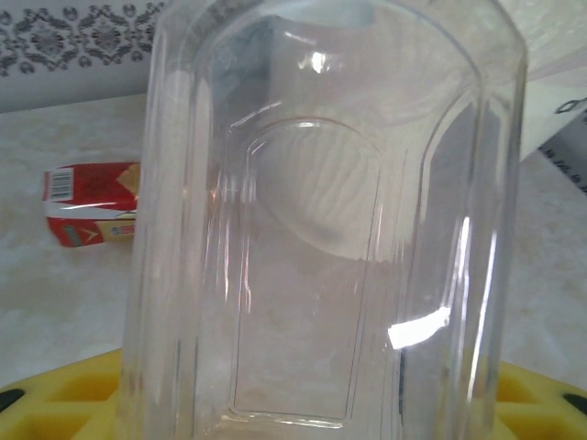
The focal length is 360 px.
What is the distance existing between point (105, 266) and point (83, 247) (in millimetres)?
30

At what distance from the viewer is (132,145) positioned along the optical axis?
0.423 m

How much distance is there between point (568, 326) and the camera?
400 mm

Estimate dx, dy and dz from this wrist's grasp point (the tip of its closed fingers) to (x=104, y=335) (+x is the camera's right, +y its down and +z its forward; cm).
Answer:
(-15.8, 6.2, 21.2)

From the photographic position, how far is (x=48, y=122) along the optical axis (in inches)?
16.43

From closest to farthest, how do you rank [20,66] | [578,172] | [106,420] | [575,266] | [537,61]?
[106,420]
[537,61]
[20,66]
[575,266]
[578,172]

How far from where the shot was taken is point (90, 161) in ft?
1.310

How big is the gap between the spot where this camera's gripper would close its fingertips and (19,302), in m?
0.317

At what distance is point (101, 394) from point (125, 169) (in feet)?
0.958

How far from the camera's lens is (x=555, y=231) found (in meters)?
0.481

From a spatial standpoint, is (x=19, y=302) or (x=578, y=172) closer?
(x=19, y=302)

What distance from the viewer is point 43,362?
287 millimetres

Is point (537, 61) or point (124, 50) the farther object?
point (124, 50)

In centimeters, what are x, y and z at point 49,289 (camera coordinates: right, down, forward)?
(-21.1, 5.9, 31.8)

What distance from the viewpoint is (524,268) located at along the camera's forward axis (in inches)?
17.12

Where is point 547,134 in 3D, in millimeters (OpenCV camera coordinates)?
(170, -58, 233)

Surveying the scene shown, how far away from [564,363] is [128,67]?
23.82 inches

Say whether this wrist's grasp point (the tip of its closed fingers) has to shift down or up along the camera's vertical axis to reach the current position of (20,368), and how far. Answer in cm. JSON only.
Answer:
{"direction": "down", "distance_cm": 8.1}

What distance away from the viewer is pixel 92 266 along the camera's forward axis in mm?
336

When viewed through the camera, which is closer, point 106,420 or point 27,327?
point 106,420

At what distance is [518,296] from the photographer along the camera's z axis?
1.346ft

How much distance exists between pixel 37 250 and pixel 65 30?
242 mm

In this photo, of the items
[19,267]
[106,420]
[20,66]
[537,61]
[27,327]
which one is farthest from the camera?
[20,66]

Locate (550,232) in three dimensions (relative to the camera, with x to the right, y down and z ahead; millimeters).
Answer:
(353, 13, 479)

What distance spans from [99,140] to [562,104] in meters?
0.433

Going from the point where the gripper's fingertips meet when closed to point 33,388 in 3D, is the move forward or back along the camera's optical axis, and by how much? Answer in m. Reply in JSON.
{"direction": "back", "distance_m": 0.033}

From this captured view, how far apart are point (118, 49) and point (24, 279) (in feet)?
0.932
